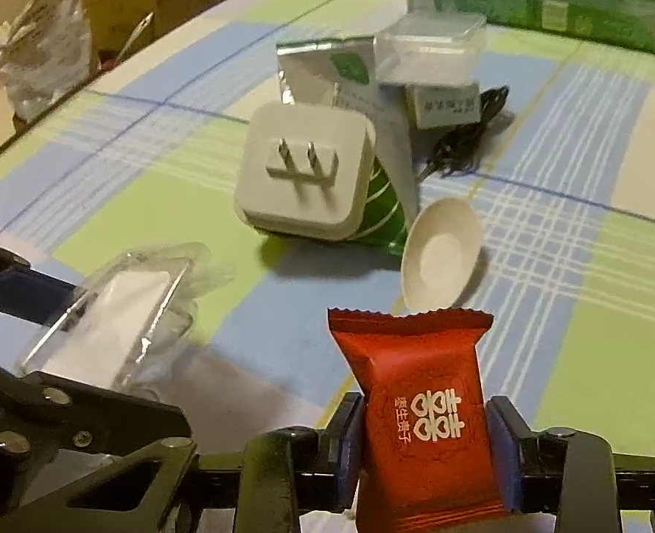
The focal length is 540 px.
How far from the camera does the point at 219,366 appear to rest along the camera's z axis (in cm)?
24.4

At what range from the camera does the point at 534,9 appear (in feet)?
1.458

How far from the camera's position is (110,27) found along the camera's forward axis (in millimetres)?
1172

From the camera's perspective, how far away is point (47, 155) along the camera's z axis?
430 mm

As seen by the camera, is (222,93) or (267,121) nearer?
(267,121)

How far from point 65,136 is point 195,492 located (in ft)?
1.464

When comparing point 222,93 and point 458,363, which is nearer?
point 458,363

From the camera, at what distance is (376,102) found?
302 mm

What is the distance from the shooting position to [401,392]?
13.3 cm

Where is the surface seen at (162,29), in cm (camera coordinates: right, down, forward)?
(-39.8, -53.8, 115.7)

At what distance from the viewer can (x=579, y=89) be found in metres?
0.376

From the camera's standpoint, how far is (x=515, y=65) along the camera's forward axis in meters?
0.414

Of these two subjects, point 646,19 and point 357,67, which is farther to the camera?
point 646,19

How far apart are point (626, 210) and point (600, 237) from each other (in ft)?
0.102

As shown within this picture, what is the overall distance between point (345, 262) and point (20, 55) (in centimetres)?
112.7

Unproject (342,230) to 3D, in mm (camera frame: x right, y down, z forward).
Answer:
(7, -17, 256)

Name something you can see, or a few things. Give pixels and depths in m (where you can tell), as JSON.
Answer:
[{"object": "case", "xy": [126, 312], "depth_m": 0.176}, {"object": "red candy packet", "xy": [424, 430], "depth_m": 0.129}, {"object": "black cable", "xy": [465, 136]}]
